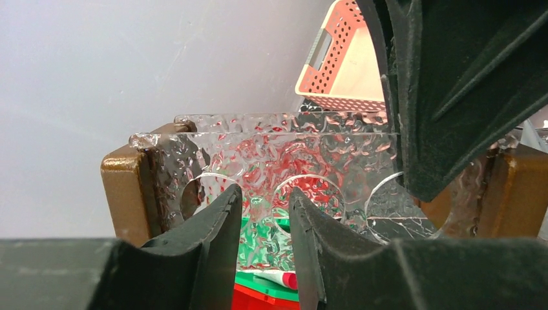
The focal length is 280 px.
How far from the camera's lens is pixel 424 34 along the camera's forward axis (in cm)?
9.7

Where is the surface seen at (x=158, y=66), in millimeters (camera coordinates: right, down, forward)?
(-187, -153, 468)

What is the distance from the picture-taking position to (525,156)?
0.113m

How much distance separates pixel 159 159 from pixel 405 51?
10.9 centimetres

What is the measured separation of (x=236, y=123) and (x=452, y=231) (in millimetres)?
128

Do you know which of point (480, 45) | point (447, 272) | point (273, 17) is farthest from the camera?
point (273, 17)

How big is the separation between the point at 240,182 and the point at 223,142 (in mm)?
20

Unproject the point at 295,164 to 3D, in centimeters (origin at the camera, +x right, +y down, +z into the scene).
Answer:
(1.2, 0.3, 12.5)

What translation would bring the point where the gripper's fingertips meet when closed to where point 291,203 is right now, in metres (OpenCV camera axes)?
(0.012, 0.002, -0.028)

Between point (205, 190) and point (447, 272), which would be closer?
point (447, 272)

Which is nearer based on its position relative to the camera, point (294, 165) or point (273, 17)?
point (294, 165)

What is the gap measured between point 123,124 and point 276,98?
0.310 m

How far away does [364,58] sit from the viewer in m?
0.554

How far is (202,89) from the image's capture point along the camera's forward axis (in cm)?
52.1

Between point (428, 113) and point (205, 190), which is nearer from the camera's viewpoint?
point (428, 113)

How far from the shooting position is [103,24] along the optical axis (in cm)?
41.0

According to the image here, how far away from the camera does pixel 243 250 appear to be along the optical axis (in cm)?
14.0

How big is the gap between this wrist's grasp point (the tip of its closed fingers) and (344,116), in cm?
6.9

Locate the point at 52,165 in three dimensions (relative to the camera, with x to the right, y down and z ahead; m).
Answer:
(-0.327, 0.012, 0.416)

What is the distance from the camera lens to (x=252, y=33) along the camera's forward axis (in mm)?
551

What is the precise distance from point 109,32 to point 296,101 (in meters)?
0.386

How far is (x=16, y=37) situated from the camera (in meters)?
0.360

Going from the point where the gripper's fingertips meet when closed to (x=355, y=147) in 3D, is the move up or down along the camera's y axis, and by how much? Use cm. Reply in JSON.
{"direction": "up", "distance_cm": 2.2}

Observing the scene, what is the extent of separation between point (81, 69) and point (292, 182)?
1.401 ft

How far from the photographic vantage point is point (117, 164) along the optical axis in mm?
116

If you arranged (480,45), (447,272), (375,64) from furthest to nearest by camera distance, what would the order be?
1. (375,64)
2. (480,45)
3. (447,272)

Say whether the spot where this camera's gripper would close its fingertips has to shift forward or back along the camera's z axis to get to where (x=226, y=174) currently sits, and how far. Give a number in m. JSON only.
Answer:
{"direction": "back", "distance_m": 0.022}
